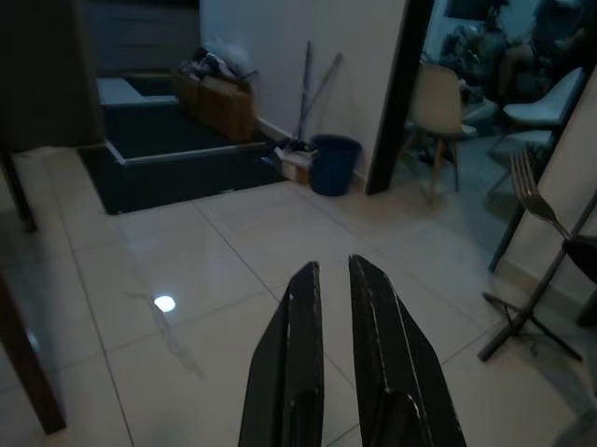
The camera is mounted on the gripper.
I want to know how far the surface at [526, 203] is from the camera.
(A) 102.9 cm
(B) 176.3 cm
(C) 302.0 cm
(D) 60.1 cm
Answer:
A
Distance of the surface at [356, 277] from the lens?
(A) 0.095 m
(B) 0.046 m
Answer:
A
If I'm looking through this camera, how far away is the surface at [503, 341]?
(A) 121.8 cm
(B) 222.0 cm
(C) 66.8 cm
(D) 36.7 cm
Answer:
A
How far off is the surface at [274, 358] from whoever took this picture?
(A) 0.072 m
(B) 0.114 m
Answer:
A
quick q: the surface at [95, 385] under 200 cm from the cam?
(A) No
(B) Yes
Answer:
B
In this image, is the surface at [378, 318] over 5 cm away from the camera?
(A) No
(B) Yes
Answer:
B
